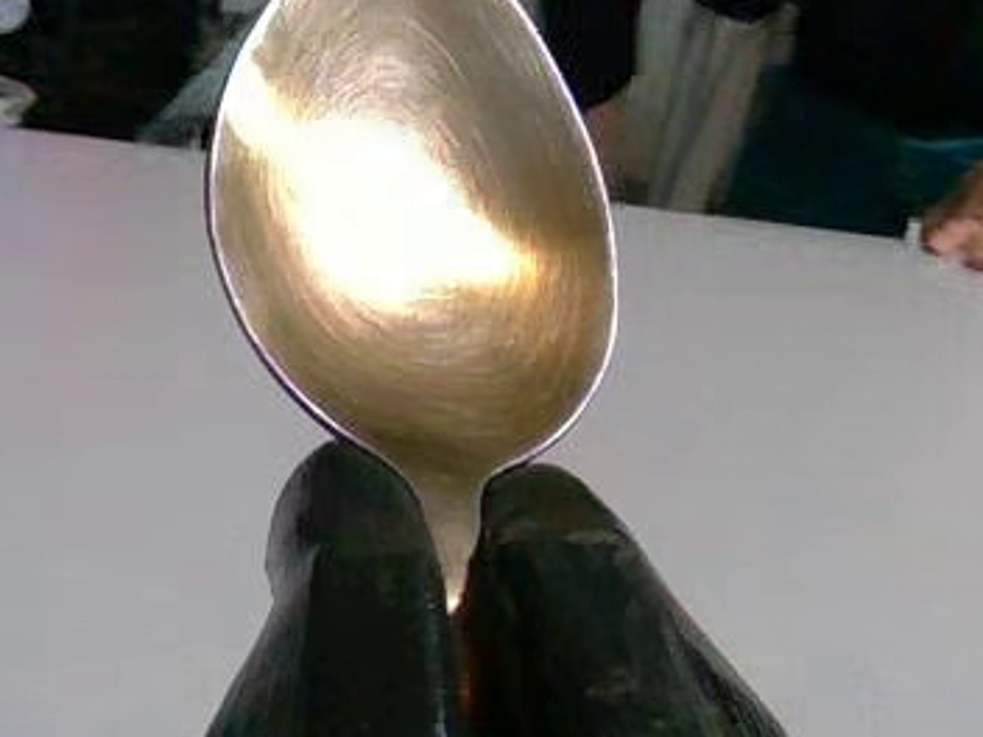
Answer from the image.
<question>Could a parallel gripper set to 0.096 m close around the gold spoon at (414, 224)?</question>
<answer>yes</answer>
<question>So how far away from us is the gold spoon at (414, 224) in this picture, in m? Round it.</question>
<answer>About 0.12 m.</answer>
